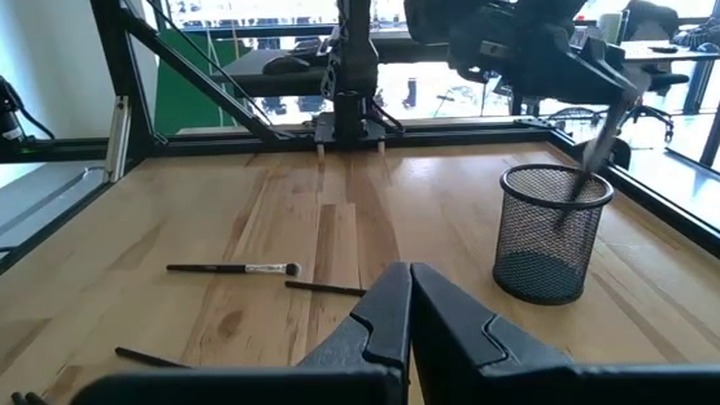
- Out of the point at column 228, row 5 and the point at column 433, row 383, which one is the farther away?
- Of the point at column 228, row 5 and the point at column 433, row 383, the one with the larger depth is the point at column 228, row 5.
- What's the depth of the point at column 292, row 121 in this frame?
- The camera depth at the point at column 292, row 121 is 37.0 inches.
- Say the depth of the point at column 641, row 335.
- The camera is separated from the point at column 641, row 335 by 12.5 inches.
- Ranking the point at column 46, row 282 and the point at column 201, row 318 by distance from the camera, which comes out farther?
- Of the point at column 46, row 282 and the point at column 201, row 318, the one farther from the camera is the point at column 46, row 282.
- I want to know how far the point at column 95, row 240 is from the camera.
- Relative to the camera, the point at column 95, row 240 sits at a depth of 19.2 inches.
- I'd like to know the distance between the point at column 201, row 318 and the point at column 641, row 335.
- The 3D distance between the point at column 201, row 318 and the point at column 641, row 335 comes to 14.0 inches.
